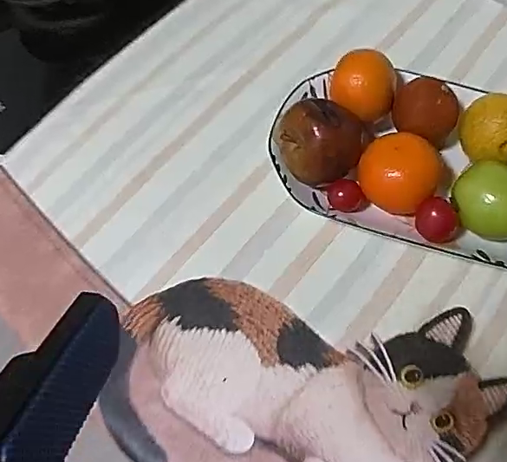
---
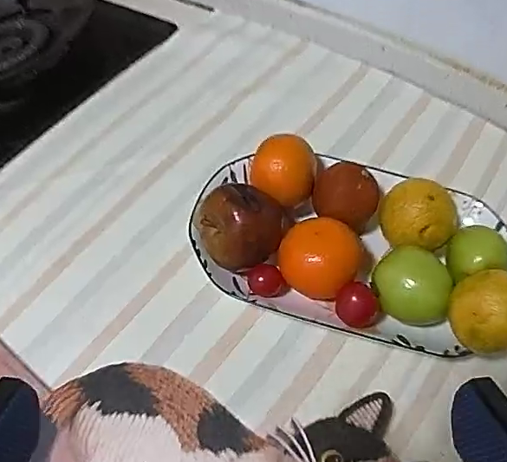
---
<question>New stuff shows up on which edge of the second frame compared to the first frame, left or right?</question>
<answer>right</answer>
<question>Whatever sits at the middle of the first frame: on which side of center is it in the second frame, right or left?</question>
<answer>left</answer>
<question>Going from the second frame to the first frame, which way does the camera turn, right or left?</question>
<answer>left</answer>
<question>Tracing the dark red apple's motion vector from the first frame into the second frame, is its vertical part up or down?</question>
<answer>down</answer>
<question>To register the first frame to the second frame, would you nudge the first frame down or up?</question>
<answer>down</answer>
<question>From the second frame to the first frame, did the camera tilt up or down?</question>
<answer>down</answer>
